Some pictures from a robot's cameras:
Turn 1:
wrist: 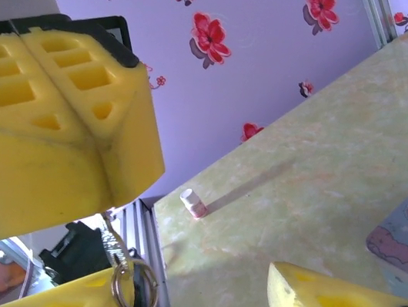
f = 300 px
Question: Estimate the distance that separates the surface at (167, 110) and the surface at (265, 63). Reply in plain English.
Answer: Close to 25.7 cm.

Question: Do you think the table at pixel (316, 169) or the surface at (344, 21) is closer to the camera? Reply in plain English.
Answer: I'd say the table at pixel (316, 169).

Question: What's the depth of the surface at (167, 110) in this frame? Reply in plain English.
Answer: The depth is 69.5 cm.

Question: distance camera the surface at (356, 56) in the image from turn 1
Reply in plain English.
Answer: Approximately 76.7 cm.

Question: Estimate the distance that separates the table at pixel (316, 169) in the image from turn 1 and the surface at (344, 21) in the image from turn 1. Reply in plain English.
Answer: Just about 46.0 cm.

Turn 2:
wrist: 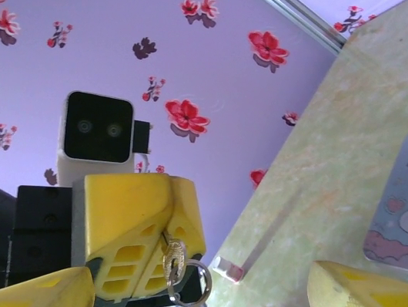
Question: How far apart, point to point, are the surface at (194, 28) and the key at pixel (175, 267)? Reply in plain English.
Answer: Just about 71.8 cm.

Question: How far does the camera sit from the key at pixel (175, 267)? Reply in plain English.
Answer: 11.6 cm or so.

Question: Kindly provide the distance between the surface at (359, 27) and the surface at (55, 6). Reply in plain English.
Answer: 70.6 cm or so.

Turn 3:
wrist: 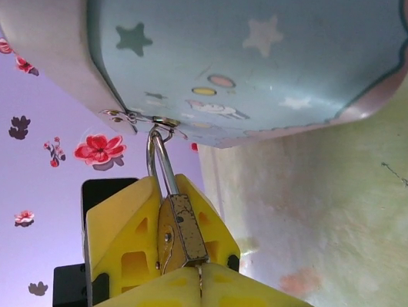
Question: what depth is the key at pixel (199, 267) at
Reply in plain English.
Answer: 8.5 cm, roughly.

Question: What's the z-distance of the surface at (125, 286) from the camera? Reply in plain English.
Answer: I'd say 10.6 cm.

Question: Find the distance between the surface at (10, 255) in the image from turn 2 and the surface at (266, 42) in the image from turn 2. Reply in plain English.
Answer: Roughly 76.5 cm in a straight line.

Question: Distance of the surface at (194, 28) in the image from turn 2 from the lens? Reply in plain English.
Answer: Around 74.3 cm.

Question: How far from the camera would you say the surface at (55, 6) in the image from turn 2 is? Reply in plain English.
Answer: Somewhere near 67.9 cm.

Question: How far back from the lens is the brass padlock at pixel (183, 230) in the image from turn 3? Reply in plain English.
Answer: It's about 9.5 cm away.

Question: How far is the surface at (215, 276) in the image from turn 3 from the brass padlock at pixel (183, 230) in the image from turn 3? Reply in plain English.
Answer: I'd say 1.9 cm.

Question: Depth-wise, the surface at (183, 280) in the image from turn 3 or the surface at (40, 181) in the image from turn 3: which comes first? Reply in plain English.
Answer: Should be the surface at (183, 280) in the image from turn 3.

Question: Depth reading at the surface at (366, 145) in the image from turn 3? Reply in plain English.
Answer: It's about 13.2 cm away.

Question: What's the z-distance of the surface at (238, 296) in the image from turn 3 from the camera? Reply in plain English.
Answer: Around 7.0 cm.

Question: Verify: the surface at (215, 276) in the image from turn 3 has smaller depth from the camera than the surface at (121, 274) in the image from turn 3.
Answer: Yep.

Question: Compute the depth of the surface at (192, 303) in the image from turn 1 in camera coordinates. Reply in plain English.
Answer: Roughly 38.4 cm from the viewpoint.

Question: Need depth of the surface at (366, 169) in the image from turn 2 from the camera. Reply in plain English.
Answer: Maybe 41.3 cm.

